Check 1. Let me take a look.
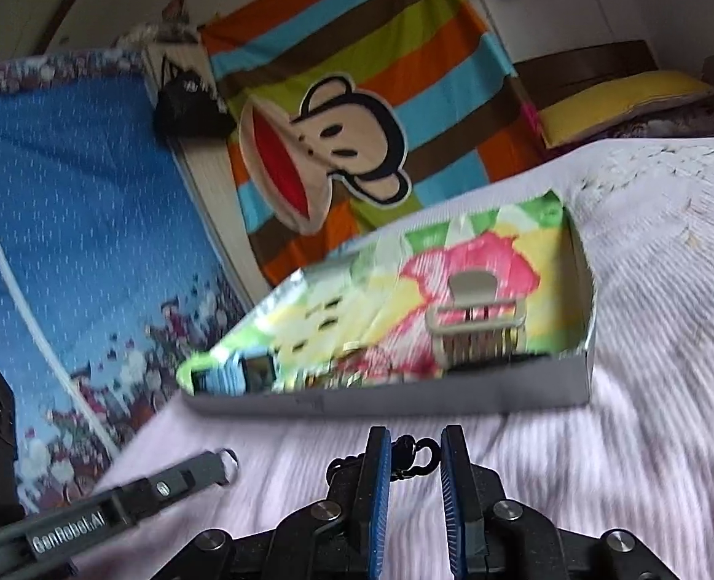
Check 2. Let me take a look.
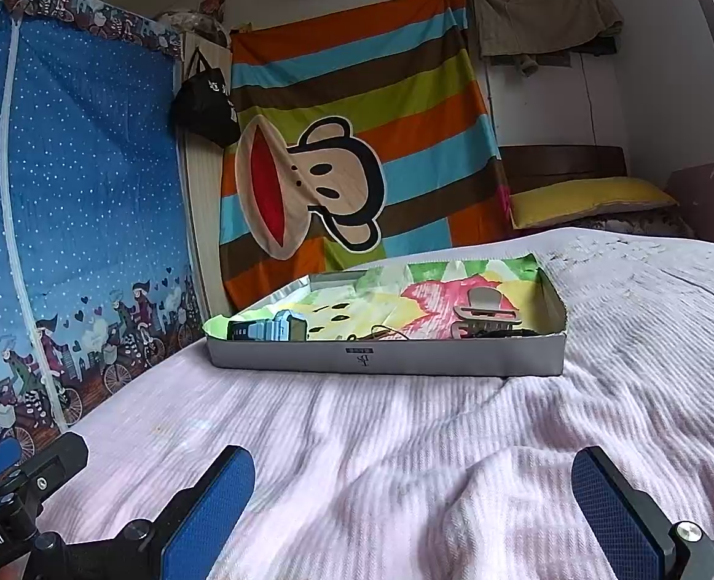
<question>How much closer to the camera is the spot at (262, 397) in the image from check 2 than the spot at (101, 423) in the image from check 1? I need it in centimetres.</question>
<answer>43.5 centimetres.</answer>
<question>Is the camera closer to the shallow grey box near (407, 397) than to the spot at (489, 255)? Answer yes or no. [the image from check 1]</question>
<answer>Yes.</answer>
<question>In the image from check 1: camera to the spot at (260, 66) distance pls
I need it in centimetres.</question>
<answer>Roughly 155.0 centimetres.</answer>
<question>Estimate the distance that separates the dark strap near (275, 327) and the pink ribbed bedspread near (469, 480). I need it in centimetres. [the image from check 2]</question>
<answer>Roughly 22.3 centimetres.</answer>
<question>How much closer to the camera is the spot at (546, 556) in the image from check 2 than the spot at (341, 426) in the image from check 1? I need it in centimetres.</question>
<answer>12.2 centimetres.</answer>
